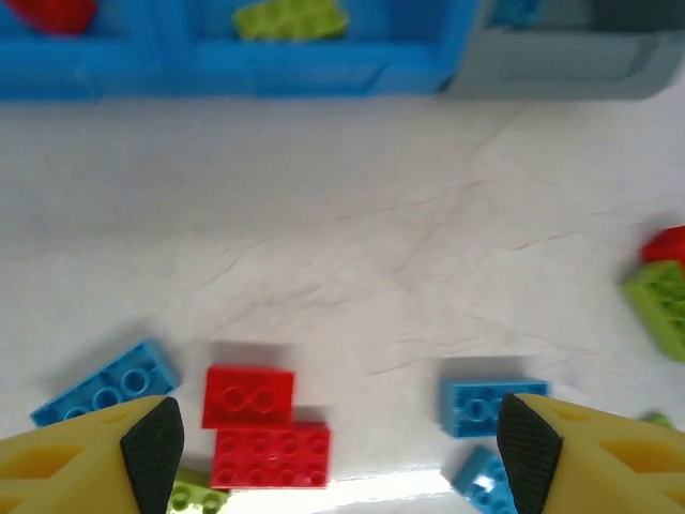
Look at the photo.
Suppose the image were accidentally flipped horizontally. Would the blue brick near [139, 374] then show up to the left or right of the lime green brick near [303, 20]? right
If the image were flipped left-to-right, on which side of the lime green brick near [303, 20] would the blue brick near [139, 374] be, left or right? right
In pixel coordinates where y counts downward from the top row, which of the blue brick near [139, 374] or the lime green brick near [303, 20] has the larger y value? the blue brick
